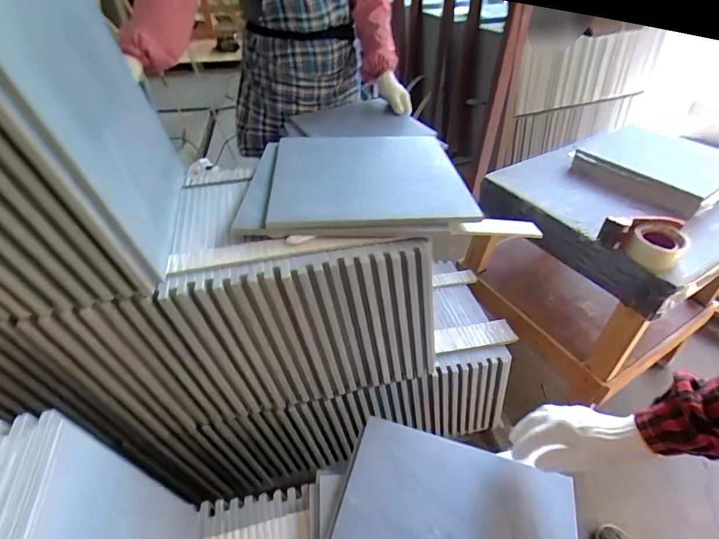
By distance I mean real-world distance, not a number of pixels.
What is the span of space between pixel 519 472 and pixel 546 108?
5.338 feet

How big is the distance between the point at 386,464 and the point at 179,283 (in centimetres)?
37.9

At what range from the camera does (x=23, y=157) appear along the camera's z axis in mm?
354

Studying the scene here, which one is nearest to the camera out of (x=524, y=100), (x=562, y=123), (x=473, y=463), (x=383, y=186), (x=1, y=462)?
(x=1, y=462)

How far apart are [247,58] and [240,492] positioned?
1.251 meters

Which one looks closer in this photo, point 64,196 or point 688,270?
point 64,196

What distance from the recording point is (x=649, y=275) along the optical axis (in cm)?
77.8

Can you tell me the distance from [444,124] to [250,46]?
2.730 ft

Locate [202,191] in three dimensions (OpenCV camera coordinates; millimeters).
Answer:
(-261, -129, 663)

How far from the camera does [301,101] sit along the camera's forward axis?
50.63 inches

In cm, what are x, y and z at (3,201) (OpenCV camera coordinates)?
(-33.3, -6.3, 37.2)

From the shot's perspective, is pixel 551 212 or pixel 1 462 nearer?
pixel 1 462

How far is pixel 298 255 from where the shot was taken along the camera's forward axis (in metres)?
0.537

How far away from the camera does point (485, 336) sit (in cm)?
82.5

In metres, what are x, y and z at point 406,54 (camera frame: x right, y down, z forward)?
(0.174, -0.790, 1.461)

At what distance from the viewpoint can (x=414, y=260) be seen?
560 millimetres

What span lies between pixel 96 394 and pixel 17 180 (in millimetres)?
331

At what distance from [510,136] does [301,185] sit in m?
1.288

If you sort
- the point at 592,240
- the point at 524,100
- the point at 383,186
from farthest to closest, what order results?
the point at 524,100
the point at 383,186
the point at 592,240

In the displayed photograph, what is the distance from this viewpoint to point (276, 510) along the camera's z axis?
1.946 ft

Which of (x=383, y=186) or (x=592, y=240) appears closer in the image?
(x=592, y=240)

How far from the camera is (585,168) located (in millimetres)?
1023

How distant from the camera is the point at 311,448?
83.5cm
